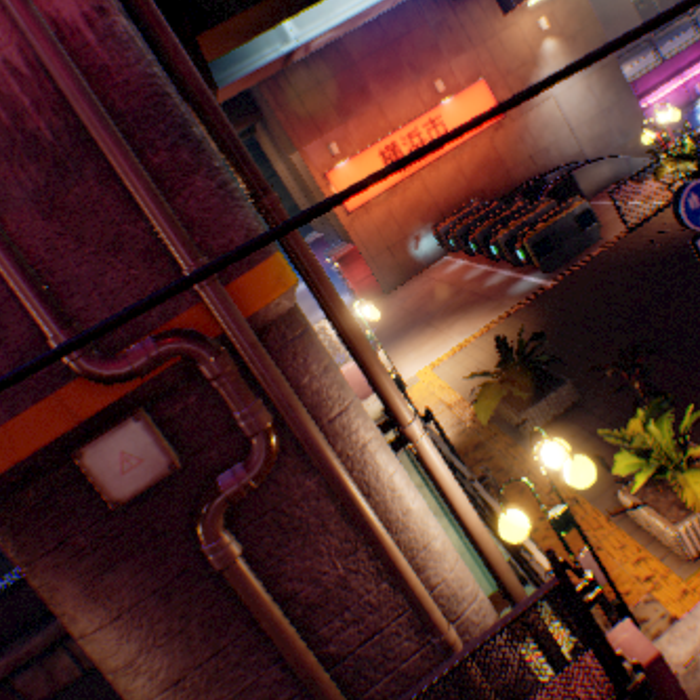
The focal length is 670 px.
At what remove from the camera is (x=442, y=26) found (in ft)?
72.2

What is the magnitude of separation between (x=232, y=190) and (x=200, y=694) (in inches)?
173

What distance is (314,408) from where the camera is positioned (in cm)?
616

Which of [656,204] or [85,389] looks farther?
[656,204]

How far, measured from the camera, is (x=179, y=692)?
21.3 ft

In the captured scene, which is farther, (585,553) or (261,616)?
(585,553)

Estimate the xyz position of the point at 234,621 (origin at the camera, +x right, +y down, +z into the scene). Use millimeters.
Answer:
(-958, 2292, 6451)

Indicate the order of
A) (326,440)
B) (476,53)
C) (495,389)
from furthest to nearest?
(476,53) > (495,389) > (326,440)

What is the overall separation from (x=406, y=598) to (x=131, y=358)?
3.20 m

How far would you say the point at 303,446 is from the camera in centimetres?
592

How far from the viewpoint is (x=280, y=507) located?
20.7 feet

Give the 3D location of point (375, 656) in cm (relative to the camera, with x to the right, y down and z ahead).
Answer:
(29, 277, 678)

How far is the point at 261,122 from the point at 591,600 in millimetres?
24599

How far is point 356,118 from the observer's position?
2224 centimetres

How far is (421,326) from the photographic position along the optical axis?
1841 cm

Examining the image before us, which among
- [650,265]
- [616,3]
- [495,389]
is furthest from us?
[616,3]

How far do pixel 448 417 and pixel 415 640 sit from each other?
640 cm

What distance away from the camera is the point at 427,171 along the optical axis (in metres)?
23.0

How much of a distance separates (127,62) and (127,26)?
0.32 metres

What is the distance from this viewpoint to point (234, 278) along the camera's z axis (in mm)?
5744

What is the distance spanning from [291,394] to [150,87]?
2.75 meters

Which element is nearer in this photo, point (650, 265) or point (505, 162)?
point (650, 265)

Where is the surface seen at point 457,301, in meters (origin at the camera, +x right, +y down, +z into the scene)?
(3.05, -1.44, 18.51)
